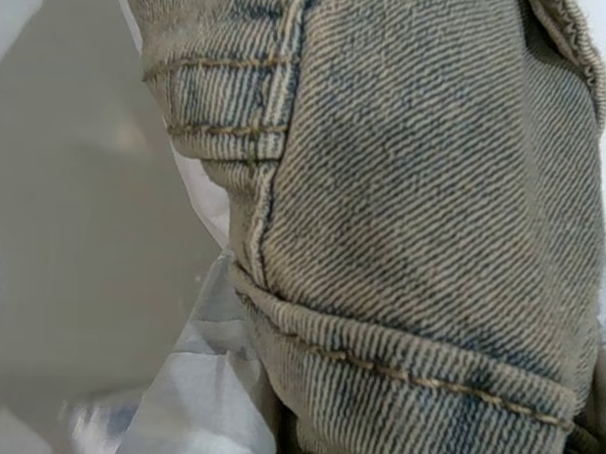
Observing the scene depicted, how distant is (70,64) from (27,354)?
18.6cm

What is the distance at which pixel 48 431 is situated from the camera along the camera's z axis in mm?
571

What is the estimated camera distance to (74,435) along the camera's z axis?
1.841 feet

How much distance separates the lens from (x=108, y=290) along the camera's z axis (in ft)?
1.37

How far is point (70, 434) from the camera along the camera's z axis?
56.6cm

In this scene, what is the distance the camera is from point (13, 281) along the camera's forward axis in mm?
408

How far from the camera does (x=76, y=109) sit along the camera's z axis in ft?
1.39

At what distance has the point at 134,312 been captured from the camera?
0.42 metres

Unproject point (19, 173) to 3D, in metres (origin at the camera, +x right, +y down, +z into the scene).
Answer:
(-0.176, -0.033, 0.415)

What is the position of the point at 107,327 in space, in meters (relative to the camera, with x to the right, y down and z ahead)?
(-0.123, 0.064, 0.415)

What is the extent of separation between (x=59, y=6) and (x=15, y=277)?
0.578ft

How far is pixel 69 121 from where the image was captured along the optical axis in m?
0.42

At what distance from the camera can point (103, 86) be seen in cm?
42.9

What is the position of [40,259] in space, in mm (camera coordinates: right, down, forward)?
(-162, 21, 413)
